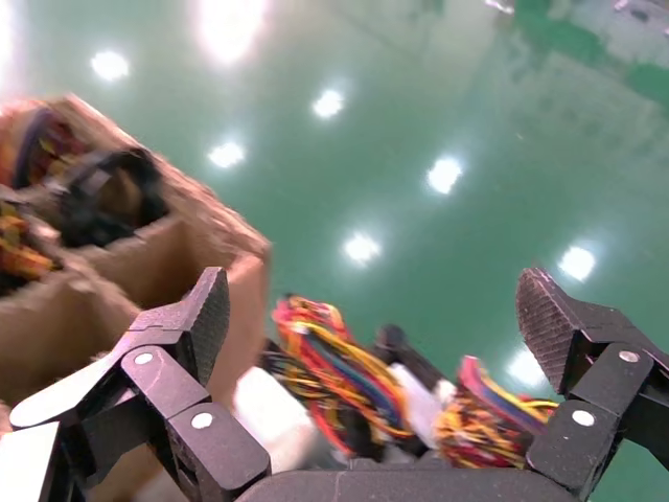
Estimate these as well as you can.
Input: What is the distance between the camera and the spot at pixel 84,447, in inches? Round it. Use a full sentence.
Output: The spot at pixel 84,447 is at a depth of 4in.
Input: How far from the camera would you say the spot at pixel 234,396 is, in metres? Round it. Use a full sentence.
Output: Looking through the camera, the spot at pixel 234,396 is about 0.43m away.
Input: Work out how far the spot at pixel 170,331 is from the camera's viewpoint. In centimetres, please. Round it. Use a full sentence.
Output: Measured from the camera, the spot at pixel 170,331 is 11cm away.
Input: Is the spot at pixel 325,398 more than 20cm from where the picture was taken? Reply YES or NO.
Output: YES
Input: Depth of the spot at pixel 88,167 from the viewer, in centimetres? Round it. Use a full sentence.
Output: The camera sees the spot at pixel 88,167 at a depth of 34cm.
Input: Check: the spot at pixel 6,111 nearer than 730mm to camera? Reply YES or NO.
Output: YES
